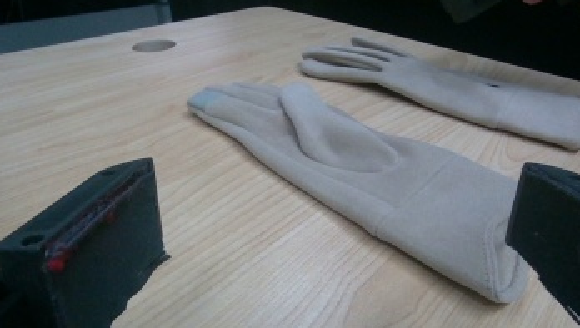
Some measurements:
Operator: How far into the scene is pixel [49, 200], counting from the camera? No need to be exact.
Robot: 20 cm.
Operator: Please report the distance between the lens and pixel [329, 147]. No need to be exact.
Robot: 24 cm.
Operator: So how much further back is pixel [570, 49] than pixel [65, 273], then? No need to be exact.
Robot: 31 cm.
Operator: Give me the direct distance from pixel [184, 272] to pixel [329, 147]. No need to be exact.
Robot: 12 cm.
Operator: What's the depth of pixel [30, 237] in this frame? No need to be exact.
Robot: 6 cm.
